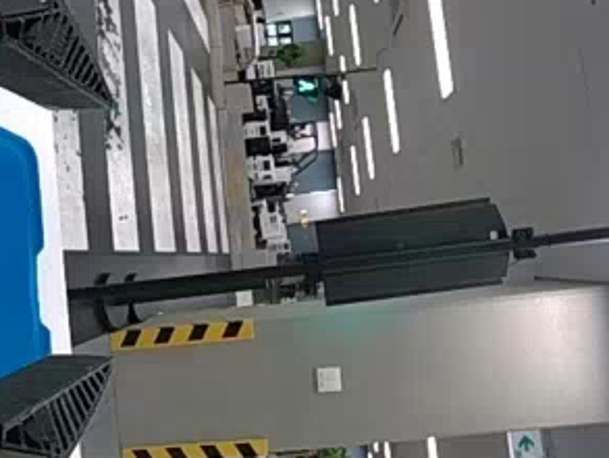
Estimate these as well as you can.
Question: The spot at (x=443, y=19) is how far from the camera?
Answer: about 4.42 m

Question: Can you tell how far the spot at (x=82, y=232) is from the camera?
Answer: about 2.24 m

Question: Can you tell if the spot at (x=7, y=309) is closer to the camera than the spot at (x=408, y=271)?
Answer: yes

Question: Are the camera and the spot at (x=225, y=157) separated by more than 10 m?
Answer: no

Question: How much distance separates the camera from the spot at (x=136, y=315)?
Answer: about 2.79 m

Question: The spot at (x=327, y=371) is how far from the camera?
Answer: about 2.39 m

